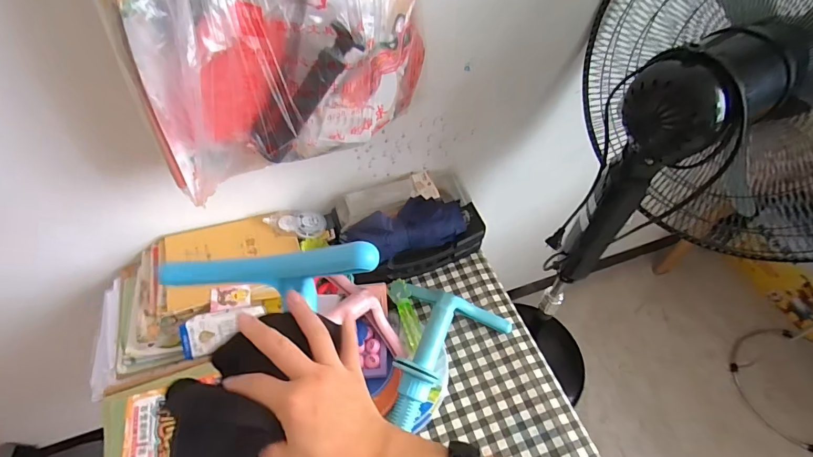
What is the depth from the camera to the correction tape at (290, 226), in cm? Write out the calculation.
Edge pixels: (262, 221), (326, 221)
Physical size across the view ≈ 11.8 cm
Size in the image = 326 − 262 = 64 px
Focal length ≈ 400 px
Distance from the camera = focal length × physical size ÷ size in the image = 400 × 11.8 ÷ 64 = 73.8 cm
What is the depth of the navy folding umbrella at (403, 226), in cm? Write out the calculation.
Edge pixels: (341, 242), (461, 206)
Physical size across the view ≈ 21.7 cm
Size in the image = √((461 − 341)² + (242 − 206)²) = 125 px
Distance from the camera = focal length × physical size ÷ size in the image = 400 × 21.7 ÷ 125 = 69.4 cm
